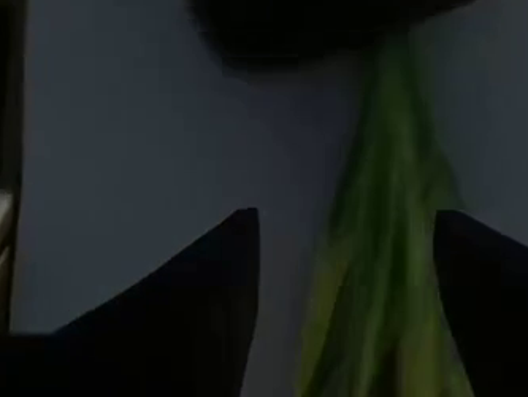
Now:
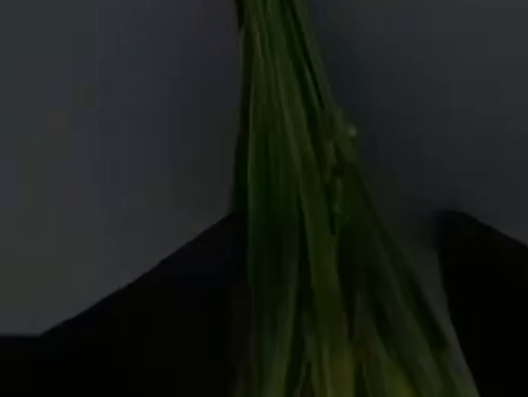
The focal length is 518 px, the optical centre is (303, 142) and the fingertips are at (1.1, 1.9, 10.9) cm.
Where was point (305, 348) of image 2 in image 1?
[389, 328]
